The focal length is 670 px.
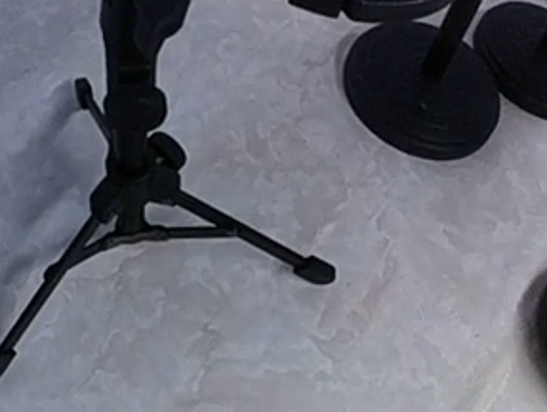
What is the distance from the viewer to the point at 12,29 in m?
0.423

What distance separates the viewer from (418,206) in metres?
0.408

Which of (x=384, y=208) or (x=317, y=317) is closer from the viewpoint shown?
(x=317, y=317)

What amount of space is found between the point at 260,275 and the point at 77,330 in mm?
102

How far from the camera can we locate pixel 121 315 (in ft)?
1.116

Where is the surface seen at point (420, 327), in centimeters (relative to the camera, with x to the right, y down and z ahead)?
(8.3, 6.7, 36.8)

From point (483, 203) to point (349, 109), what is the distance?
105mm

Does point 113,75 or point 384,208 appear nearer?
point 113,75

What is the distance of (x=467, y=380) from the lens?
0.356 meters

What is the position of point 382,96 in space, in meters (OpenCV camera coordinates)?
(0.071, -0.070, 0.427)

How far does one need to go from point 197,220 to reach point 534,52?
288mm

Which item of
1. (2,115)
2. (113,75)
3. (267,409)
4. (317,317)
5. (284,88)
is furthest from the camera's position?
(284,88)

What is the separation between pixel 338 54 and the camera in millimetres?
460

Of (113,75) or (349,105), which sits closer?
(113,75)

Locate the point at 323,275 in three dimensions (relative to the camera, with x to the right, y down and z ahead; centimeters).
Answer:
(2.7, 3.7, 36.4)

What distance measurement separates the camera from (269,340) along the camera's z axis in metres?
0.349

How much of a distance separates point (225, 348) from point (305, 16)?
0.252 m

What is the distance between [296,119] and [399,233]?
97 millimetres

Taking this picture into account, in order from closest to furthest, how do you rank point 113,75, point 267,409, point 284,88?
point 113,75
point 267,409
point 284,88

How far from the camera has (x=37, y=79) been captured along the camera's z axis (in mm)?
406

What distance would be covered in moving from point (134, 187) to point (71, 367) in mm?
100

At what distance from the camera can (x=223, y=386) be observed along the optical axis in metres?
0.332

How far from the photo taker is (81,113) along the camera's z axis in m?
0.399
